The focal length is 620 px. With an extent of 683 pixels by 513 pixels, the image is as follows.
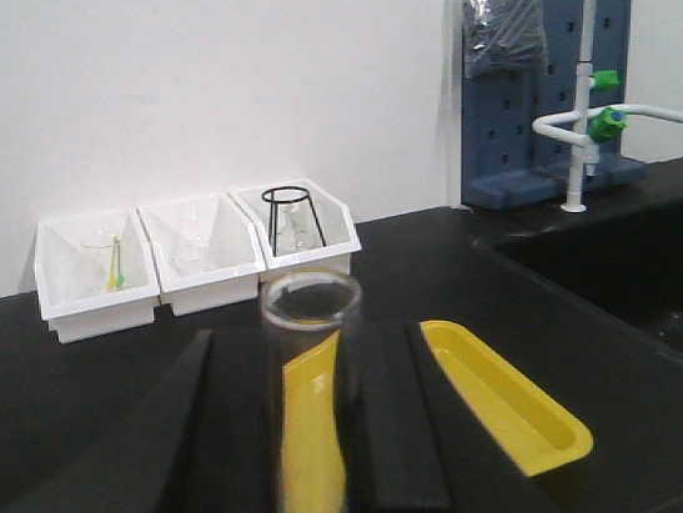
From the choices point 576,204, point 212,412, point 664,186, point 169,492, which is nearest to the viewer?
point 169,492

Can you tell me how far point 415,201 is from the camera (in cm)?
126.5

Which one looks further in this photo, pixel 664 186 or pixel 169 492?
pixel 664 186

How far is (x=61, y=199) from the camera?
97.5 centimetres

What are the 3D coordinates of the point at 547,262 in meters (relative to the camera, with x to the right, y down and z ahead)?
(0.373, 0.010, 1.152)

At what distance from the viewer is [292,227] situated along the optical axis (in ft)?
3.347

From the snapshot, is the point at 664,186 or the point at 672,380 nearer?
the point at 672,380

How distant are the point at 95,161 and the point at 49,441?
474 millimetres

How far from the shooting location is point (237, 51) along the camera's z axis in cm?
100.7

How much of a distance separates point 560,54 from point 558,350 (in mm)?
708

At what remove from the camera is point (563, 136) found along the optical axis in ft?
3.397

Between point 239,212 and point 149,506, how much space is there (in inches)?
36.63

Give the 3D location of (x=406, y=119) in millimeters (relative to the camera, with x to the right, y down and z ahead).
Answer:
(126, -266, 1188)

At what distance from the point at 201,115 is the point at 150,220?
0.653 feet

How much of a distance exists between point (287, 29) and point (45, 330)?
615mm

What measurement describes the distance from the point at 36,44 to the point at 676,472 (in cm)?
95.4

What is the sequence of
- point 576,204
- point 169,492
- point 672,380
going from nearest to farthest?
point 169,492
point 672,380
point 576,204

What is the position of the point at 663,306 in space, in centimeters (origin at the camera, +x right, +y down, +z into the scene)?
(65.8, 10.0, 132.5)

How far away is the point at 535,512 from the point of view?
0.242 feet

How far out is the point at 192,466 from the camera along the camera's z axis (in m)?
0.083

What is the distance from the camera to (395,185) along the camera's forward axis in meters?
1.231

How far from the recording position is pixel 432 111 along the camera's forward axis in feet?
3.957

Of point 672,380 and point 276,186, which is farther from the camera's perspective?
point 276,186
